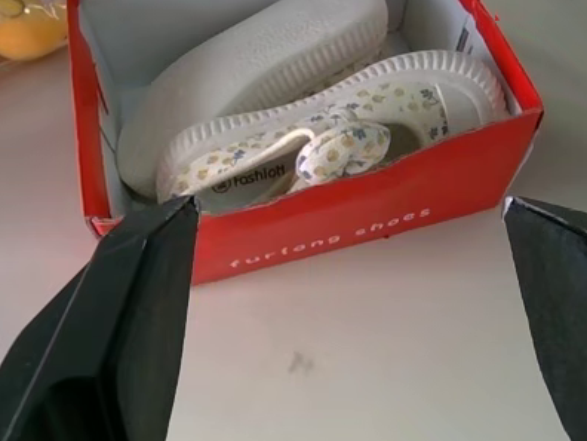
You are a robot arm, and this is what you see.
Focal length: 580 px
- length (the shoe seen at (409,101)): 15.2 centimetres
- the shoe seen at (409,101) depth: 24.1 centimetres
